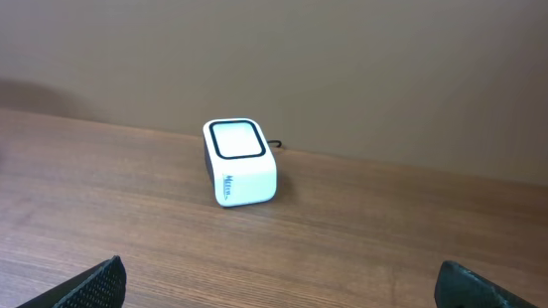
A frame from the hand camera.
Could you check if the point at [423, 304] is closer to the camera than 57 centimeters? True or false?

True

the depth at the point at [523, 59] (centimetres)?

About 49.9 centimeters

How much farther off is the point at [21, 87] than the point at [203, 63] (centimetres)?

About 11.2 centimeters

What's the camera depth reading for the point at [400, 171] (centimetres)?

About 58.7 centimeters

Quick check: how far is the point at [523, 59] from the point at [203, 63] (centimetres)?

About 54.3 centimeters

